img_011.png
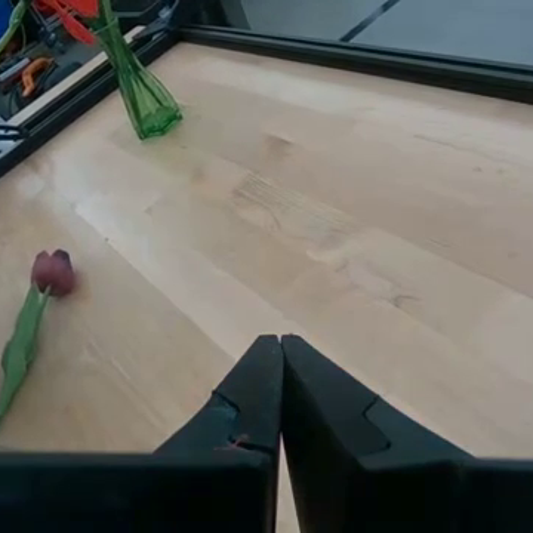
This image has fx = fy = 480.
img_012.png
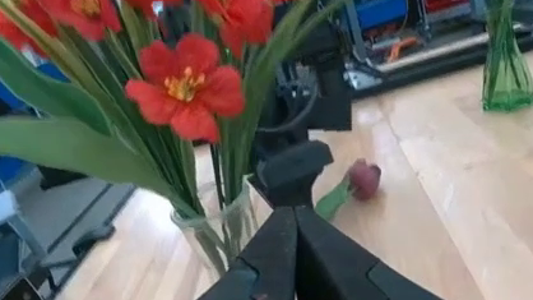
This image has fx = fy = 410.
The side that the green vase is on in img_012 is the right.
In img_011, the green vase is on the left.
